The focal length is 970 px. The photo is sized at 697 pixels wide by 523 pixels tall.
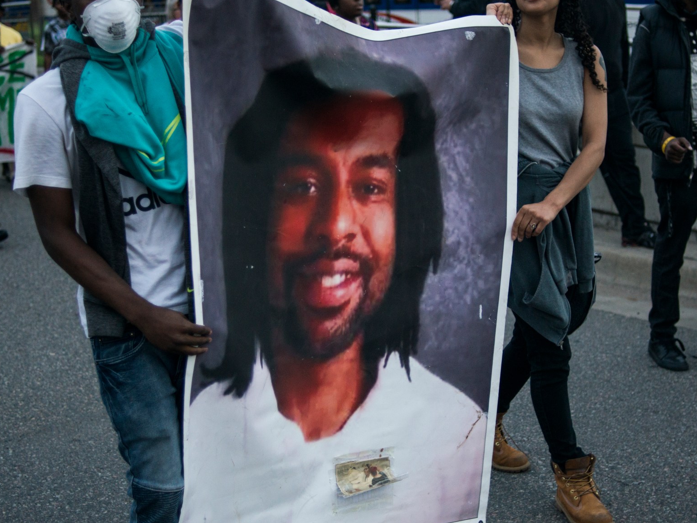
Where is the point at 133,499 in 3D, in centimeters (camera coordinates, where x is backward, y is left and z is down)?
(-239, 52, 58)

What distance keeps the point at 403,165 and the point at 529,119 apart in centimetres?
62

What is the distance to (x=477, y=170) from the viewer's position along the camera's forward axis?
2951mm

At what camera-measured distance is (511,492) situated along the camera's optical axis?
364cm

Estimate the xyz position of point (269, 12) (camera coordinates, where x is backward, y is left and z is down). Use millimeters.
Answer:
(-2452, 200, -628)

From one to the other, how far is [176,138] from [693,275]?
458cm

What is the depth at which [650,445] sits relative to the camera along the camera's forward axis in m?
3.95

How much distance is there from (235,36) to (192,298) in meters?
0.65

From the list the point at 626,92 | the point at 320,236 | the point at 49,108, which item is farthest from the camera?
the point at 626,92

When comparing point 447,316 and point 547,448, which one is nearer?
point 447,316

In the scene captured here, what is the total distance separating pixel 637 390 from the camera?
4.55 metres

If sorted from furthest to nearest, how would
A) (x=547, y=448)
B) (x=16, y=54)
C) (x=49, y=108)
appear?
(x=16, y=54)
(x=547, y=448)
(x=49, y=108)

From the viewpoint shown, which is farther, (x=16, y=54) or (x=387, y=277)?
(x=16, y=54)

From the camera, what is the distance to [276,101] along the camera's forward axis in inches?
99.2

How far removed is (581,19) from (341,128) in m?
1.12

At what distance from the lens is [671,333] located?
15.8ft

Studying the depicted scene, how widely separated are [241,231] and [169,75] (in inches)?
16.5

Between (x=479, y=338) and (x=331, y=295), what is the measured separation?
0.57 m

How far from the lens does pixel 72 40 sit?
7.49ft

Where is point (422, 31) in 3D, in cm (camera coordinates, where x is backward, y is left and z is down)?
(-281, -21, -67)

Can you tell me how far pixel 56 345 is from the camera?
18.4 feet

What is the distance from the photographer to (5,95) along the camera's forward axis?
457 inches

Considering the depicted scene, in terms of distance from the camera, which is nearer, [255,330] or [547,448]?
[255,330]
